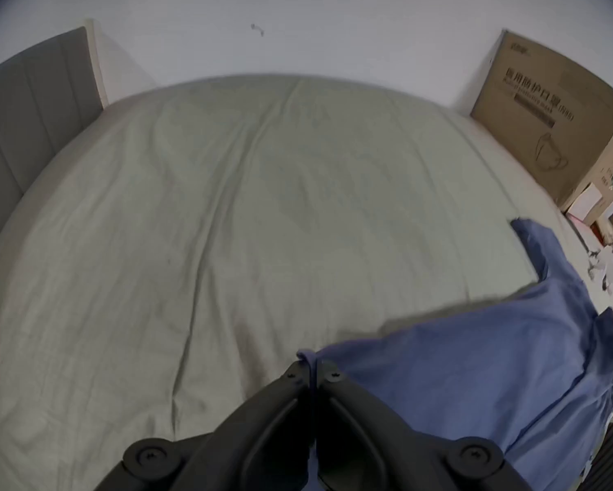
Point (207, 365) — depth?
141 millimeters
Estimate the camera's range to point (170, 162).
283 millimeters
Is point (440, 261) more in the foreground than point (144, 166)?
Yes
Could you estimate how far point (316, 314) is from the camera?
174 millimeters
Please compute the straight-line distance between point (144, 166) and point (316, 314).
319 millimeters
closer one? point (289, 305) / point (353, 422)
Point (353, 422)
